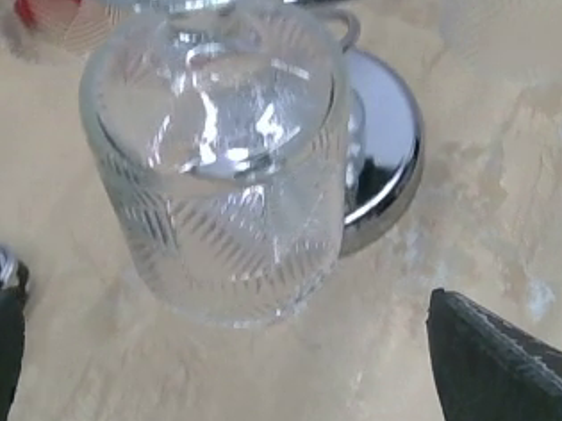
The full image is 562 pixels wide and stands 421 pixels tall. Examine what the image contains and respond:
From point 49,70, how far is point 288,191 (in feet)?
1.151

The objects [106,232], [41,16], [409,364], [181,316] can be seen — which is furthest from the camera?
[106,232]

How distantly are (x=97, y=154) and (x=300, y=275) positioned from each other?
68 millimetres

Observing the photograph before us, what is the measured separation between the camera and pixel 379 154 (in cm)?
38.3

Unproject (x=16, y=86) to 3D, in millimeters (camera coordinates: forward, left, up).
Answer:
(463, 179, 84)

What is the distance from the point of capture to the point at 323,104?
16.6 centimetres

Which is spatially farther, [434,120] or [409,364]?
[434,120]

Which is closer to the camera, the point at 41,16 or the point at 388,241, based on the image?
the point at 41,16

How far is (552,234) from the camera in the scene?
371 mm

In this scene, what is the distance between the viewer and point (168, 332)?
0.366 m

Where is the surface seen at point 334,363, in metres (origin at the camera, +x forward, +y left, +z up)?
(0.349, -0.026, -0.076)

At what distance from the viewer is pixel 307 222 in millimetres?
181

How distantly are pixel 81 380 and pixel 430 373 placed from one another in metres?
0.177

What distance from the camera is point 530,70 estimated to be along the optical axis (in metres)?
0.281

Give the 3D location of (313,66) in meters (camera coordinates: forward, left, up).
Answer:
(0.168, -0.008, 0.035)

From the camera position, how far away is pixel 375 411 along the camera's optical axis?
0.336m

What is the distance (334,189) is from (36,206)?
0.912 ft

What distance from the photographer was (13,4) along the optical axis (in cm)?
26.1

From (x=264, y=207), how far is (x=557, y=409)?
9.1 cm

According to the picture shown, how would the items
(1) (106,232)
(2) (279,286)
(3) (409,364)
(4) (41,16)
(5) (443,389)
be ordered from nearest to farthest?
(5) (443,389) < (2) (279,286) < (4) (41,16) < (3) (409,364) < (1) (106,232)

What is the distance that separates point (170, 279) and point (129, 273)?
0.201 m

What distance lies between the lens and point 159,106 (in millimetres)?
159
